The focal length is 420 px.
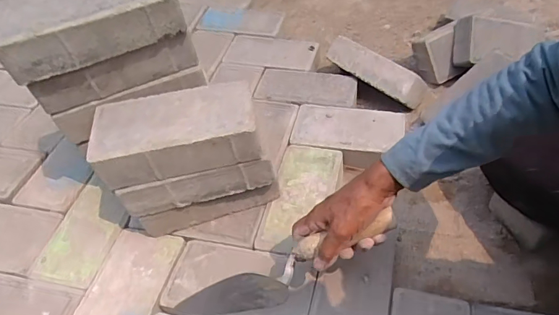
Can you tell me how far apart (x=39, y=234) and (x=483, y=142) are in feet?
2.225

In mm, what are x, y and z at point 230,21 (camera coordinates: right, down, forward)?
(-113, -330, 1017)

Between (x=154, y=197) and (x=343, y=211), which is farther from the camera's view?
(x=154, y=197)

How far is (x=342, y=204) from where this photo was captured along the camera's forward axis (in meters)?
0.475

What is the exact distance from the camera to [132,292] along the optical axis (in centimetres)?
62.3

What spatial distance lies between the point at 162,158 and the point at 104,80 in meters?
0.138

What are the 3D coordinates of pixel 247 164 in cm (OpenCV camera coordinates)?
(-4.1, 0.9, 59.0)

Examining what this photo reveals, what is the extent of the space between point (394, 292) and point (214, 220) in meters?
0.295

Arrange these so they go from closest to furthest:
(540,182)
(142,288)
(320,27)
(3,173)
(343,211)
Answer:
(343,211)
(540,182)
(142,288)
(3,173)
(320,27)

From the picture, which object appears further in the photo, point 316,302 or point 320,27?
point 320,27

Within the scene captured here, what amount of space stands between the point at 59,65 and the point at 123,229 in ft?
0.902

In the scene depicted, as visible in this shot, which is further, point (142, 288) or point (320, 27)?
point (320, 27)

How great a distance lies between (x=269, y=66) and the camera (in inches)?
36.14

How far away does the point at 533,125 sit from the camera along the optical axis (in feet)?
1.359

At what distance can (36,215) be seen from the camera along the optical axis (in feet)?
2.444

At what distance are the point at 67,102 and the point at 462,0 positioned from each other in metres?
1.092

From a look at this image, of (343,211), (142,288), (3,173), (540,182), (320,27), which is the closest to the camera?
(343,211)

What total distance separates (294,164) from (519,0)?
0.971 meters

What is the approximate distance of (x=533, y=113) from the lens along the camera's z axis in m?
0.404

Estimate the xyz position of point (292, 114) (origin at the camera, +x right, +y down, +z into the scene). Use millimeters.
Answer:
(29, -83, 802)

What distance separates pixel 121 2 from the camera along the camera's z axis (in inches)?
20.74

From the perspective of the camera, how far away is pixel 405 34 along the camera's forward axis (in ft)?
3.524

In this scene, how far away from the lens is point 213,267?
63.5cm
